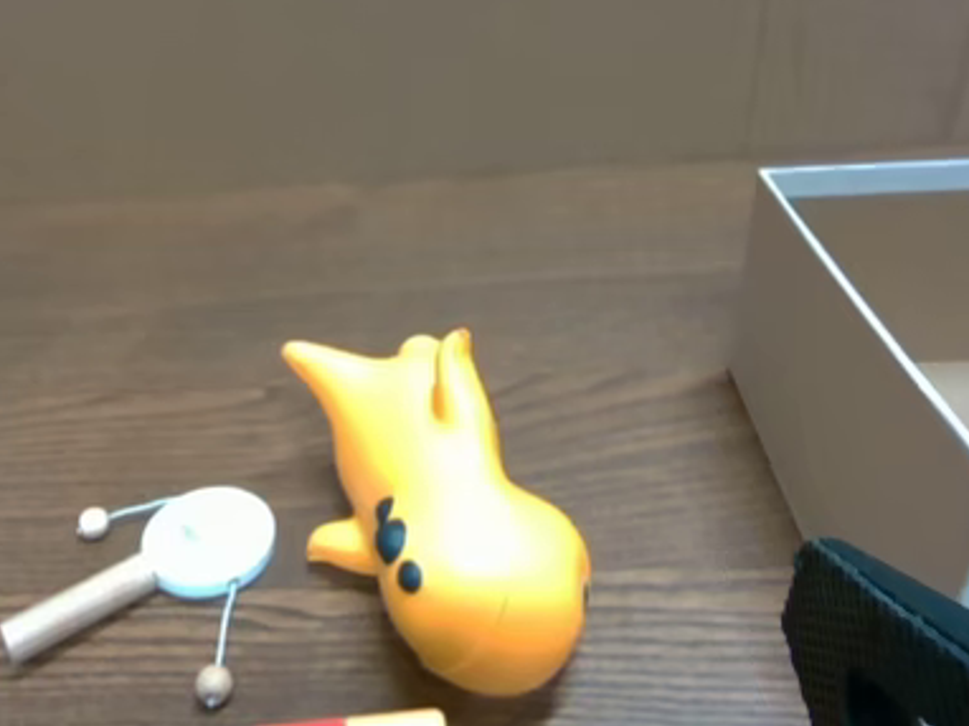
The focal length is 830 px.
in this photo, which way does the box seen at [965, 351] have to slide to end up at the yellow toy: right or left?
left
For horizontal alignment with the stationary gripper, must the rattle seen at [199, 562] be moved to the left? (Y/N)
N.
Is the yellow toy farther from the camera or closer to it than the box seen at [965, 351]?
closer
